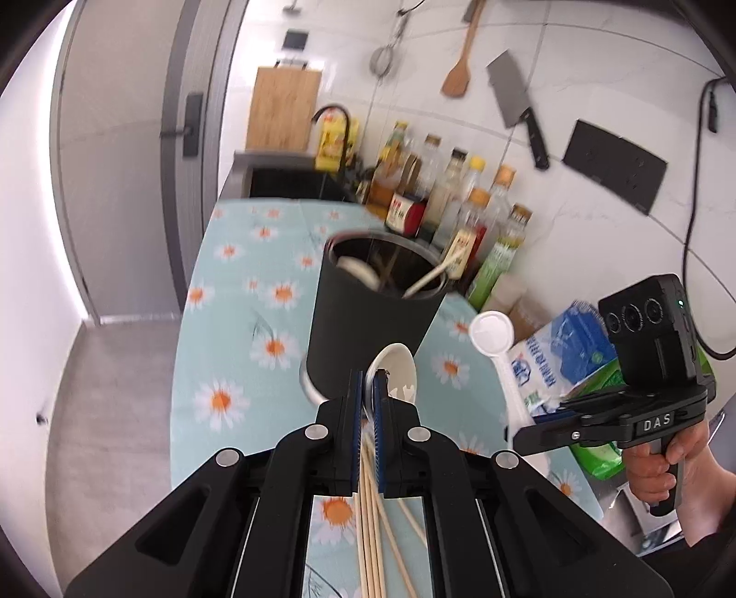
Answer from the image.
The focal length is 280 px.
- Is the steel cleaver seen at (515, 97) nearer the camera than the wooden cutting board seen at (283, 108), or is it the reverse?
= steel cleaver
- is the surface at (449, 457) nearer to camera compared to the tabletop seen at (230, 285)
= yep
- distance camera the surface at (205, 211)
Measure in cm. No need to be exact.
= 107
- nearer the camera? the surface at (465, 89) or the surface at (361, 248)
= surface at (361, 248)
